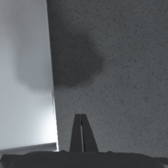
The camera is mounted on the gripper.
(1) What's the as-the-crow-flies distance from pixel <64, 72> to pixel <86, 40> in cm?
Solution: 6.9 centimeters
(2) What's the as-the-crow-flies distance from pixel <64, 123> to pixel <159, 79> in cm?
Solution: 20.7 centimeters
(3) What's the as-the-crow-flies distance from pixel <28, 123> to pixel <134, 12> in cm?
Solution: 27.1 centimeters
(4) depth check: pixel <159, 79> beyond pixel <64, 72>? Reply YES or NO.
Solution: YES
